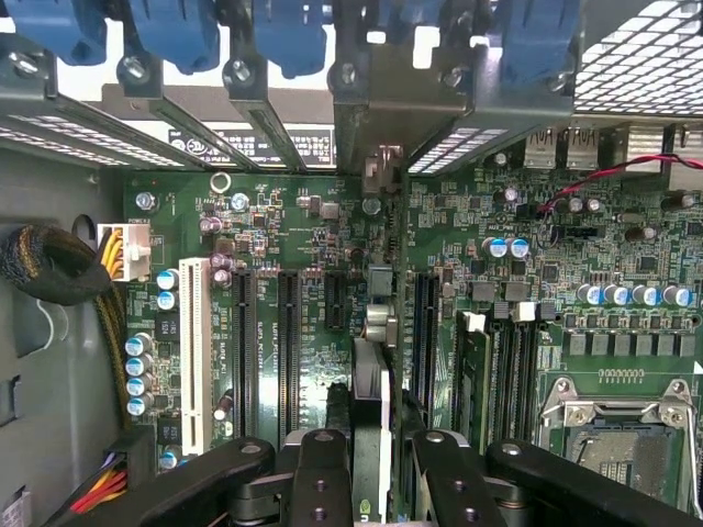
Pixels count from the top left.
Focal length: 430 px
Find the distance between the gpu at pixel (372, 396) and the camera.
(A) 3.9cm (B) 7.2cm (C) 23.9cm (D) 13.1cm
(D) 13.1cm
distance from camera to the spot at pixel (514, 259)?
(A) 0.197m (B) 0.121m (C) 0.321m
(A) 0.197m
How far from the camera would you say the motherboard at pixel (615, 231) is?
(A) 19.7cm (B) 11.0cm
(A) 19.7cm
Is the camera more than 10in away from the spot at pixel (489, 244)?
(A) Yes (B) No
(B) No
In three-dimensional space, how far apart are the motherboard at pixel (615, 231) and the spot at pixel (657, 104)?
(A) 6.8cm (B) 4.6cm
(A) 6.8cm
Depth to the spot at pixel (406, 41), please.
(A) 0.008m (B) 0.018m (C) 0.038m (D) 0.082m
(D) 0.082m
